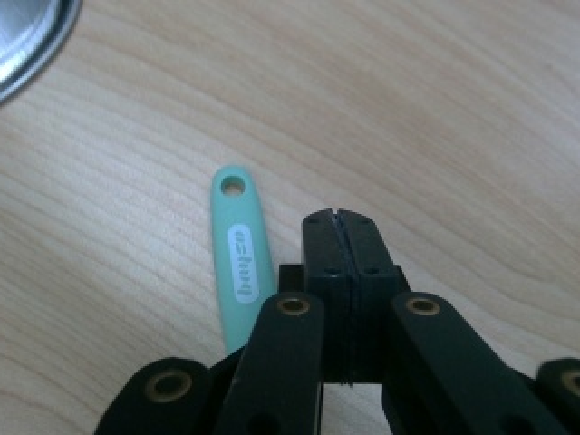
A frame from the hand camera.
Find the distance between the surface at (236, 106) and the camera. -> Its depth is about 14.9 centimetres.
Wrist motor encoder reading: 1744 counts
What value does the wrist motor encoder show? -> 1744 counts
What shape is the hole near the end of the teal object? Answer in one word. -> Round
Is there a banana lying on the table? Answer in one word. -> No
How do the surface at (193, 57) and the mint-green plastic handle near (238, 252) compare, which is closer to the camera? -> The mint-green plastic handle near (238, 252) is nearer.
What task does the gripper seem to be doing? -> Reaching for the teal-handled utensil
